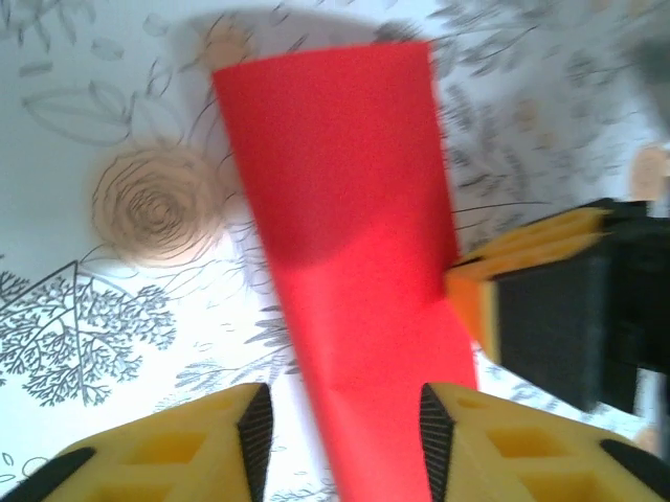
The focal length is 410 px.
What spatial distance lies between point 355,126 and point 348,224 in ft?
0.113

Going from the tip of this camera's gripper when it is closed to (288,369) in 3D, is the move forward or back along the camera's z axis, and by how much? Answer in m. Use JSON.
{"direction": "forward", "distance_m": 0.066}

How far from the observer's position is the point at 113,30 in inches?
4.52

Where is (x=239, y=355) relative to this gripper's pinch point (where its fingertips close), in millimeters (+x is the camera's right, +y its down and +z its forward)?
(-38, 4, 56)

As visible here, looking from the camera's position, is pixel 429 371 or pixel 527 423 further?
pixel 429 371

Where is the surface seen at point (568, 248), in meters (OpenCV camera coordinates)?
(0.077, -0.001, 0.135)

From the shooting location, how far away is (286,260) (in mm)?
143

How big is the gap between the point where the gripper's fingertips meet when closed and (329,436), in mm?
85

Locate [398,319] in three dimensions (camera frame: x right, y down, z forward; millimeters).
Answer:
(25, 28, 168)

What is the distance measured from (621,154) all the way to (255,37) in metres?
0.203

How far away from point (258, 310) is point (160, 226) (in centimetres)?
4.5

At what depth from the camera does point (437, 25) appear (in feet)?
0.519

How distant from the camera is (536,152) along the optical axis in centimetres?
19.3

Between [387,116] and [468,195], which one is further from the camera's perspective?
[468,195]

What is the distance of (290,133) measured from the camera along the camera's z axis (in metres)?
0.131

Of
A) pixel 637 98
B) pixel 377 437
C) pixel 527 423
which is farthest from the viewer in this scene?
pixel 637 98

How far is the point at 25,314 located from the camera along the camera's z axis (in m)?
0.119

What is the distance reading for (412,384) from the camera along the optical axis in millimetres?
179

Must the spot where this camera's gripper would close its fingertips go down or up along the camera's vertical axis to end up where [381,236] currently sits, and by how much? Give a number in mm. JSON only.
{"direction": "up", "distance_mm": 40}

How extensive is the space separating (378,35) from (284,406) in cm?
14.6

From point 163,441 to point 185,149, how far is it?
0.090 m

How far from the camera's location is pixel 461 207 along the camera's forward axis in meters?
0.180

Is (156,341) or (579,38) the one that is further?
(579,38)

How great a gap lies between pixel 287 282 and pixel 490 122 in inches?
4.46

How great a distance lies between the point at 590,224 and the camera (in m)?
0.147

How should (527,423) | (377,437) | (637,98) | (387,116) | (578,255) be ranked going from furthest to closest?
1. (637,98)
2. (377,437)
3. (387,116)
4. (578,255)
5. (527,423)

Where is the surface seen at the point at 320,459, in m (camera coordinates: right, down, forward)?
(-0.008, 0.090, 0.175)
